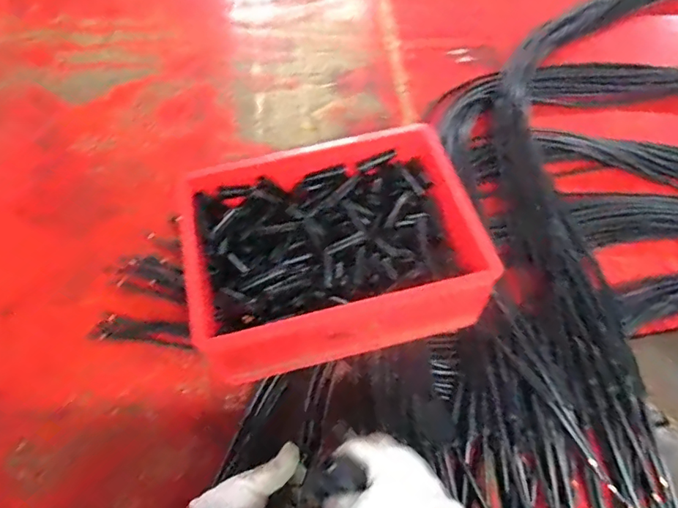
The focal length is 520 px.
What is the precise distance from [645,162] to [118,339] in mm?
1067

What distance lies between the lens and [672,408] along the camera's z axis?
0.863 meters

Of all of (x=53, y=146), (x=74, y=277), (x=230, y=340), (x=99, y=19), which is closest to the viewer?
(x=230, y=340)

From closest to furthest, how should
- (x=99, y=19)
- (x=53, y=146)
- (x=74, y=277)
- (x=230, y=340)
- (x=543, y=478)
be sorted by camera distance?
(x=230, y=340) < (x=543, y=478) < (x=74, y=277) < (x=53, y=146) < (x=99, y=19)

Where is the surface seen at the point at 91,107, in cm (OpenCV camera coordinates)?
(-48.4, -28.6, 101.3)

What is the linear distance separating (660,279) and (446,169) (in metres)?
0.475

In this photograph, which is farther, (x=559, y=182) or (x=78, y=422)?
(x=559, y=182)

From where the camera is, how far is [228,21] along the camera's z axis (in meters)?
1.159

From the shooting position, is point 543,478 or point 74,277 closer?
point 543,478

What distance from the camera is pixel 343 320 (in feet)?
2.265

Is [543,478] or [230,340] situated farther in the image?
[543,478]

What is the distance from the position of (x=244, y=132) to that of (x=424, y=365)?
0.574 metres

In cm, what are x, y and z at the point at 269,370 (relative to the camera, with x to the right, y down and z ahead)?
(-10.1, 16.9, 74.8)

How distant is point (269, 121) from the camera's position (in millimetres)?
1041

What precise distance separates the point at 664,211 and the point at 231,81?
917 mm

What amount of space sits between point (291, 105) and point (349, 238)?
0.397 m

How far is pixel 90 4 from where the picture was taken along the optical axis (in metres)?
1.132

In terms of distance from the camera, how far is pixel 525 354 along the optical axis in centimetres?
76.6

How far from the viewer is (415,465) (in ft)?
1.781

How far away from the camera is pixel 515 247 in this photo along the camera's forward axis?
0.931m

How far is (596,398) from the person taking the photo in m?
0.807

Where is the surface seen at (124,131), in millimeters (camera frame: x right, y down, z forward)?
(-414, -237, 1000)

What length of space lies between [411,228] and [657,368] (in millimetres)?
494
